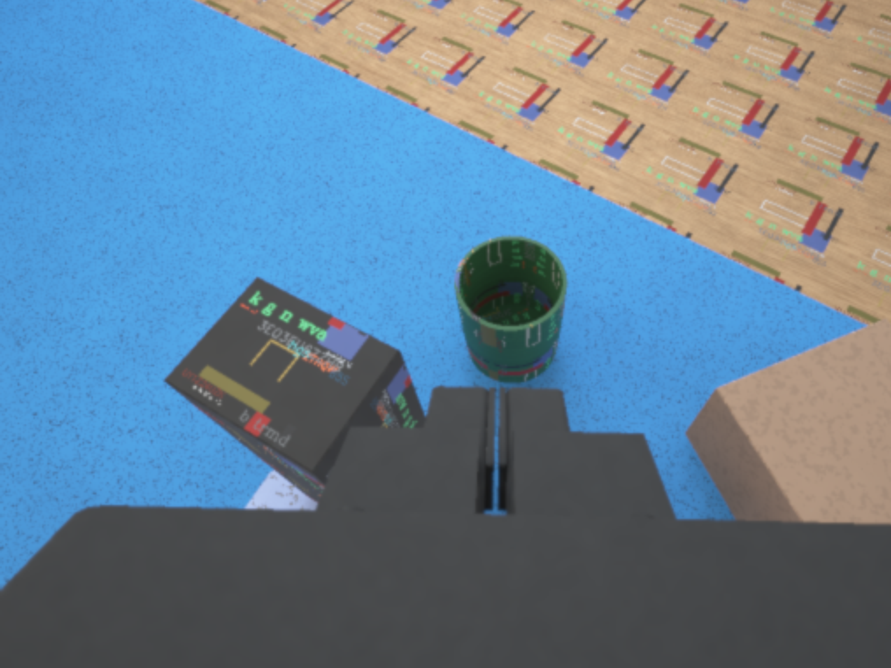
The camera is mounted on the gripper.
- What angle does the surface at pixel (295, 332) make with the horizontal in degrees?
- 0 degrees.
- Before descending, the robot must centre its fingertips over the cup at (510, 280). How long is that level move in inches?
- 6.4 inches.
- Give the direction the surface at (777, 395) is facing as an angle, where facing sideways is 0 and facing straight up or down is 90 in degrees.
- 90 degrees.
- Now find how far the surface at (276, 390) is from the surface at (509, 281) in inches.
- 9.3 inches.
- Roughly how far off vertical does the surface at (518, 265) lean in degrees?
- 1 degree.
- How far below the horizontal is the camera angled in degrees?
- 61 degrees.
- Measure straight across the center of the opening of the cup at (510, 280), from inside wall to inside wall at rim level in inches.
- 2.6 inches.
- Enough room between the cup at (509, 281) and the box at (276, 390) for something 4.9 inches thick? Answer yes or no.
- No.
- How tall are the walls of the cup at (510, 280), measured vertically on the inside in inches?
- 3.2 inches.
